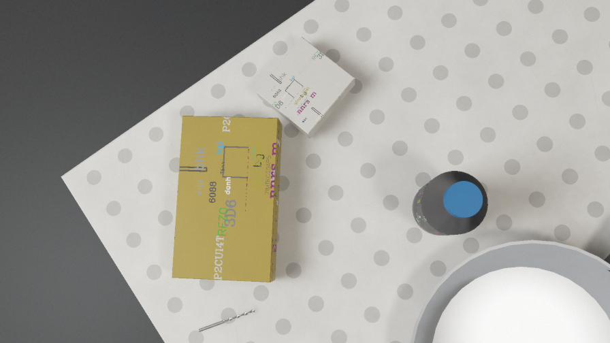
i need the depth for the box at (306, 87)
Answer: About 61.1 centimeters.
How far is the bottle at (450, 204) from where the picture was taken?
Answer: About 48.2 centimeters.
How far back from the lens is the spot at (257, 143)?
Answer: About 59.8 centimeters.
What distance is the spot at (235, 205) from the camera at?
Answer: About 59.2 centimeters.
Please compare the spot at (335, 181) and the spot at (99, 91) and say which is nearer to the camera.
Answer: The spot at (335, 181).
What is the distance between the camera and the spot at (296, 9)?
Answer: About 163.8 centimeters.
